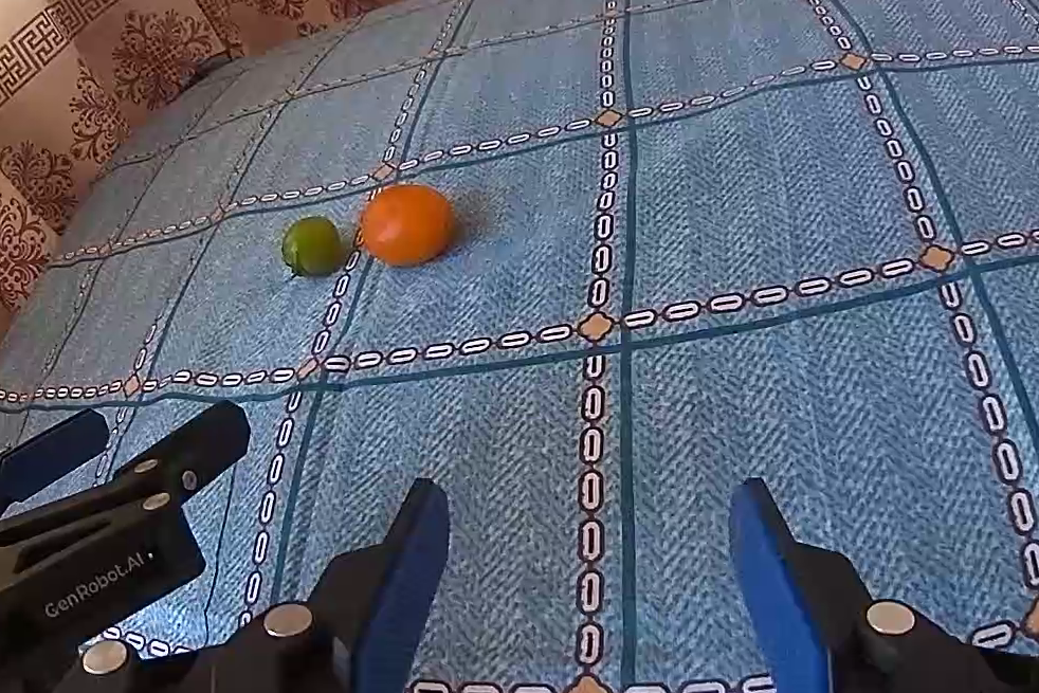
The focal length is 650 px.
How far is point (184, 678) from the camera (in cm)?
6.6
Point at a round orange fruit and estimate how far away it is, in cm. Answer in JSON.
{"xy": [405, 222], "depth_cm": 26.9}
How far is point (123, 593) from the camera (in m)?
0.105
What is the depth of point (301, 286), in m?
0.301
